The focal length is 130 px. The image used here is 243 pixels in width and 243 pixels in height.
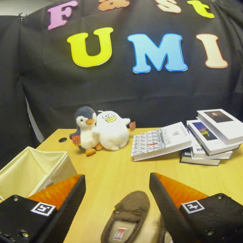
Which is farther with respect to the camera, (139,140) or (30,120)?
(30,120)

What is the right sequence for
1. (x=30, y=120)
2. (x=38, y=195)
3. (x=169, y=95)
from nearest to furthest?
(x=38, y=195) < (x=169, y=95) < (x=30, y=120)

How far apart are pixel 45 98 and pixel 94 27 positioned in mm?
702

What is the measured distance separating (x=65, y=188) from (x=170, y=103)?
0.832 metres

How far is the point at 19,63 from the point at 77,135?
927mm

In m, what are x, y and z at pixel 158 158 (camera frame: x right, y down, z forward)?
(0.145, 0.166, 0.491)

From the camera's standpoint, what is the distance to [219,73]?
651mm

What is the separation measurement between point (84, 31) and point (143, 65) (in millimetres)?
483

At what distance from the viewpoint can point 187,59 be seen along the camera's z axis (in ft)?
2.180

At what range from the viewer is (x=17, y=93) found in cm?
80.9

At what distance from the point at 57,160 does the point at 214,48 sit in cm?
107.9

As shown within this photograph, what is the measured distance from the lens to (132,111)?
88.2 centimetres

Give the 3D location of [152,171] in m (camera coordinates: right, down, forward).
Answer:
(0.114, 0.204, 0.436)

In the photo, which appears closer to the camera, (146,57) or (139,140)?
(139,140)

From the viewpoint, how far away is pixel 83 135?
1.900ft

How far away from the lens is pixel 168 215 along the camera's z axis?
0.073 meters

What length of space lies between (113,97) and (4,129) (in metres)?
0.874

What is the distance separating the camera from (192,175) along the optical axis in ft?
1.231

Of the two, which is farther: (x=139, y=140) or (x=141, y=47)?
(x=141, y=47)

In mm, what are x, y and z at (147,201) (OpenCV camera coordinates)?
(67, 228, 269)

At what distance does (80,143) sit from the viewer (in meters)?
0.584

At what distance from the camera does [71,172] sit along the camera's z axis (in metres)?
0.360

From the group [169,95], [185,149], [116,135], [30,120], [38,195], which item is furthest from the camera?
[30,120]
